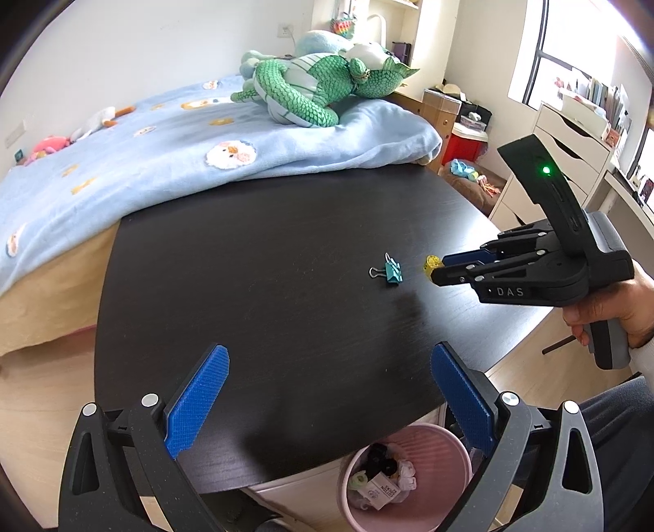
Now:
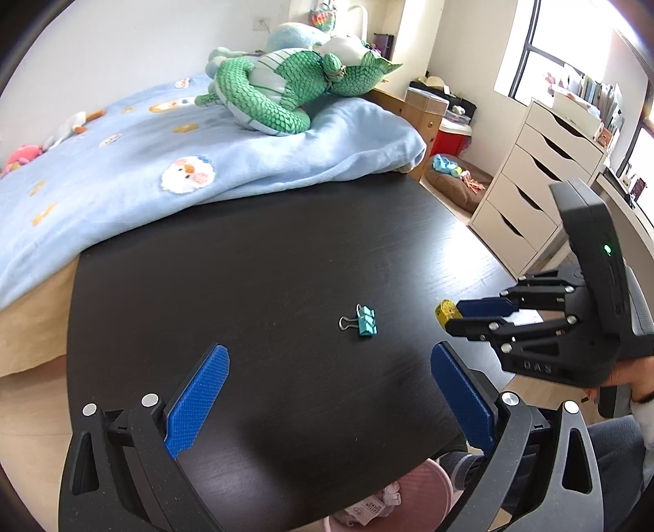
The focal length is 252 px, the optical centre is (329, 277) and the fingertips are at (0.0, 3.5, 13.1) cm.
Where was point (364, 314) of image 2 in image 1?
[391, 265]
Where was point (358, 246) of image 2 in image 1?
[383, 218]
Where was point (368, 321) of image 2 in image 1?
[394, 270]
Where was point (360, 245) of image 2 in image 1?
[385, 217]
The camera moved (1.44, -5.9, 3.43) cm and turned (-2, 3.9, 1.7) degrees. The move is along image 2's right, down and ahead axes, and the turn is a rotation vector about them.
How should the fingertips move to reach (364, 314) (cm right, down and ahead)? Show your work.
In image 1: (391, 265)
Lens distortion: small
Without the rotation = (391, 265) rotated by (2, -3.9, -1.7) degrees = (373, 255)
Disparity in y = 255 - 314 = -59 px
Pixels from centre = 255 - 277 = -22 px
Depth = (focal length · move down - pixels from centre · move ahead) / disparity = (252 · (-5.9) - (-22) · 3.43) / (-59) = (-1486.8 - (-75.46)) / (-59) = -1411.34 / (-59) = 23.9 cm
Right of the camera = (x - centre x) · depth / focal length = (364 - 329) · 23.9 / 252 = 3.3 cm
Down from the camera = (y - centre y) · depth / focal length = (314 - 277) · 23.9 / 252 = 3.5 cm
Offset = (right, down, depth) - fingertips = (3.3, 3.5, 23.9) - (0.0, 3.5, 13.1) = (3.3, 0.0, 10.8) cm
Between the fingers? no
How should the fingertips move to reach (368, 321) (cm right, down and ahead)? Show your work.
In image 1: (394, 270)
Lens distortion: small
Without the rotation = (394, 270) rotated by (2, -3.9, -1.7) degrees = (376, 260)
Disparity in y = 260 - 321 = -61 px
Pixels from centre = 260 - 277 = -17 px
Depth = (focal length · move down - pixels from centre · move ahead) / disparity = (252 · (-5.9) - (-17) · 3.43) / (-61) = (-1486.8 - (-58.31)) / (-61) = -1428.49 / (-61) = 23.4 cm
Right of the camera = (x - centre x) · depth / focal length = (368 - 329) · 23.4 / 252 = 3.6 cm
Down from the camera = (y - centre y) · depth / focal length = (321 - 277) · 23.4 / 252 = 4.1 cm
Offset = (right, down, depth) - fingertips = (3.6, 4.1, 23.4) - (0.0, 3.5, 13.1) = (3.6, 0.6, 10.3) cm
Between the fingers? no
